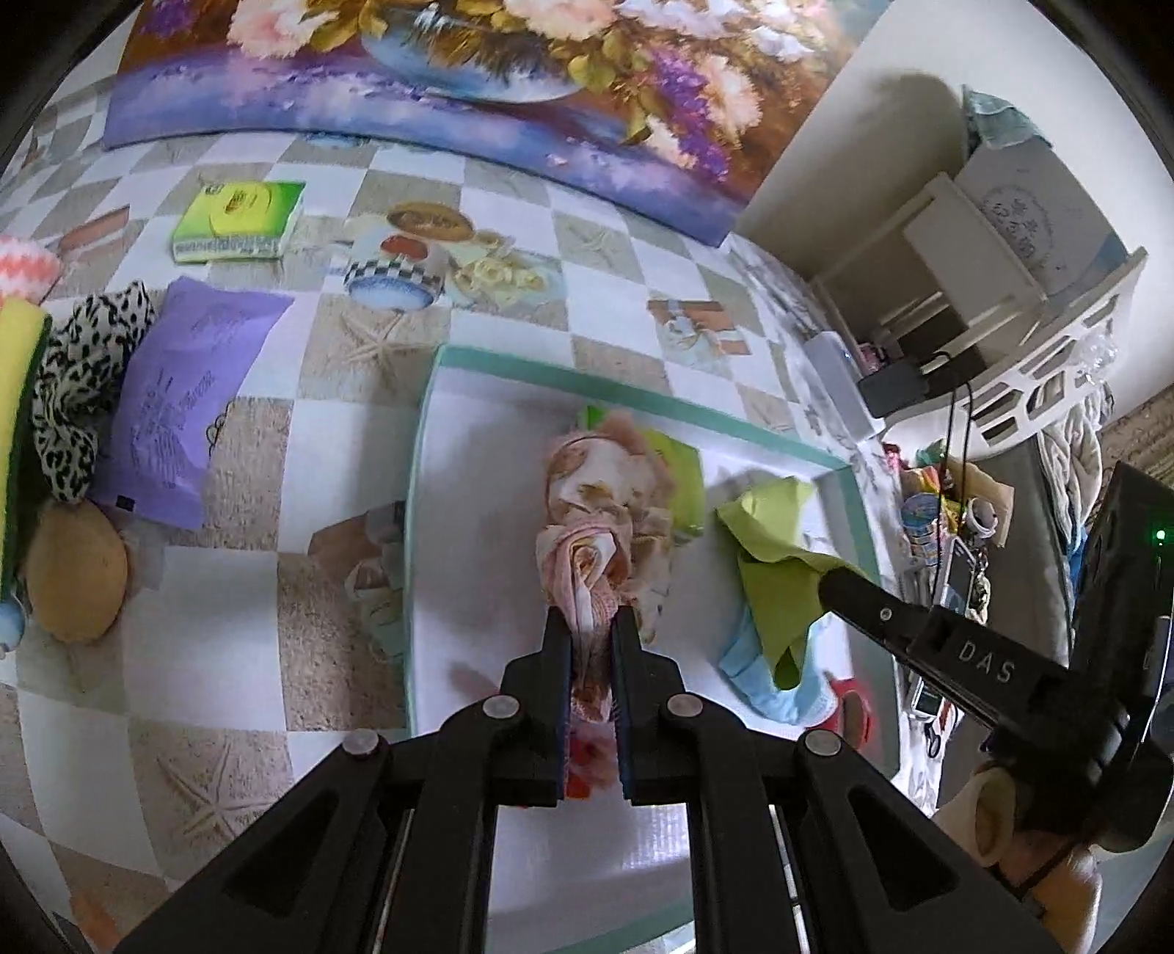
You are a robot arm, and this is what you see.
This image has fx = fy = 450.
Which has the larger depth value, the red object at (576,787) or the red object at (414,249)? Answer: the red object at (414,249)
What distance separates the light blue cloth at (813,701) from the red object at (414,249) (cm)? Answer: ~33 centimeters
